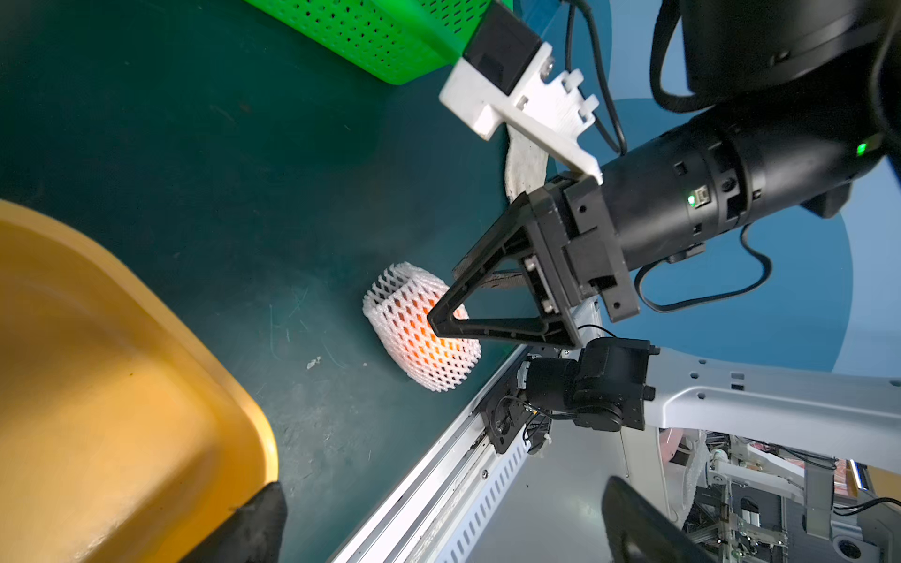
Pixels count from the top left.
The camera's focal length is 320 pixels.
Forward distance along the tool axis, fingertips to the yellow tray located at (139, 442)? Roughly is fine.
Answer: About 0.05 meters, forward only.
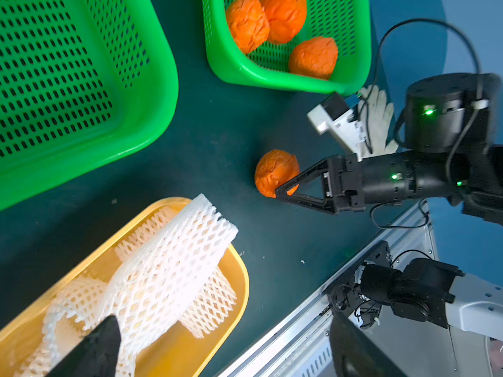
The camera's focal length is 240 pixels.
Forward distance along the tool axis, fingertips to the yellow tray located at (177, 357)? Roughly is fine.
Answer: About 0.10 meters, forward only.
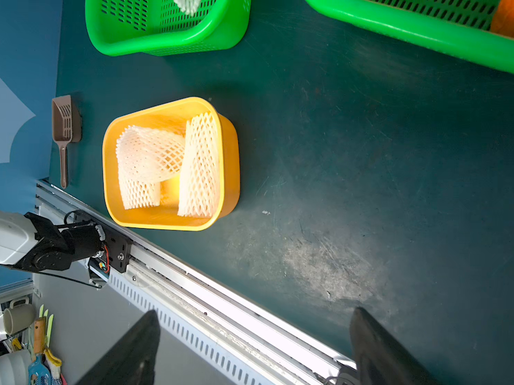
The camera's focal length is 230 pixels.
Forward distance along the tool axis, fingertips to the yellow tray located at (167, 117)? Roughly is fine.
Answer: About 0.30 meters, forward only.
